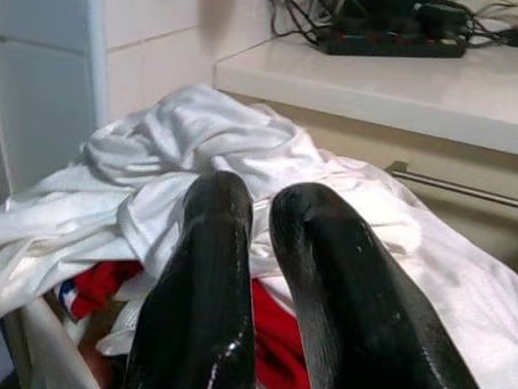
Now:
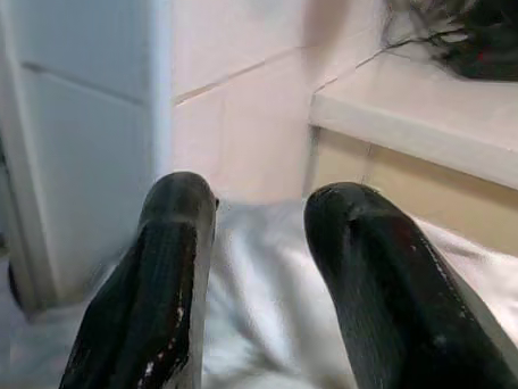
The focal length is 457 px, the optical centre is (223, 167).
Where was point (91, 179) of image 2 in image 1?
[46, 122]
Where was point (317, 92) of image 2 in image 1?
[217, 63]
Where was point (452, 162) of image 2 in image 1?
[316, 105]
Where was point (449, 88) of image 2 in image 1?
[318, 60]
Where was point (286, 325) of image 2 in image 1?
[181, 148]
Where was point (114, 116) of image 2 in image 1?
[64, 68]
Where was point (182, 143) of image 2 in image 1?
[115, 85]
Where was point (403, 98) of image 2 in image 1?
[283, 66]
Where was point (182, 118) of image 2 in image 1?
[114, 66]
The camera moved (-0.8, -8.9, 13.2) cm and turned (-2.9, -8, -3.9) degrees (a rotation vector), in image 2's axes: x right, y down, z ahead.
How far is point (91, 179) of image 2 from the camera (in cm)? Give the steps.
In image 1: (46, 122)
Lens distortion: small
With the camera's turn undone = (46, 122) rotated by (2.9, 8, 3.9) degrees = (119, 91)
Shift in y = 91 - 179 = -88 px
Pixels from centre = 91 - 167 = -76 px
Depth = (focal length * move down - pixels from centre * move ahead) / shift = (457 * (-8.9) - (-76) * 13.2) / (-88) = (-4067.3 - (-1003.2)) / (-88) = -3064.1 / (-88) = 34.8 cm
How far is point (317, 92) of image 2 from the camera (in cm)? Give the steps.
In image 1: (217, 63)
Lens distortion: small
With the camera's turn undone = (217, 63) rotated by (2.9, 8, 3.9) degrees = (290, 39)
Shift in y = 39 - 92 = -53 px
Pixels from centre = 39 - 167 = -128 px
Depth = (focal length * move down - pixels from centre * move ahead) / shift = (457 * (-8.9) - (-128) * 13.2) / (-53) = (-4067.3 - (-1689.6)) / (-53) = -2377.7 / (-53) = 44.9 cm
